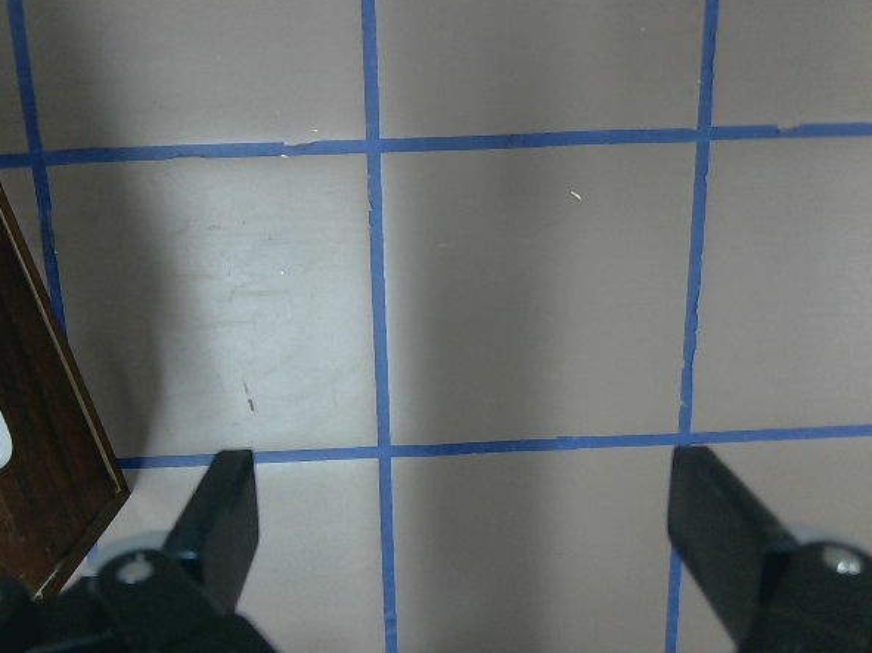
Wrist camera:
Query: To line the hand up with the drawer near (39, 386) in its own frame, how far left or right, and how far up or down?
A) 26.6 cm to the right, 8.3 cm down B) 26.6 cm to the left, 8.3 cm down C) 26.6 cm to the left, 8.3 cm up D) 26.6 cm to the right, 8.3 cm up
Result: B)
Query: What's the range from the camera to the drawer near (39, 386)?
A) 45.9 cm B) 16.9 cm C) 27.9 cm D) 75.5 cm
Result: A)
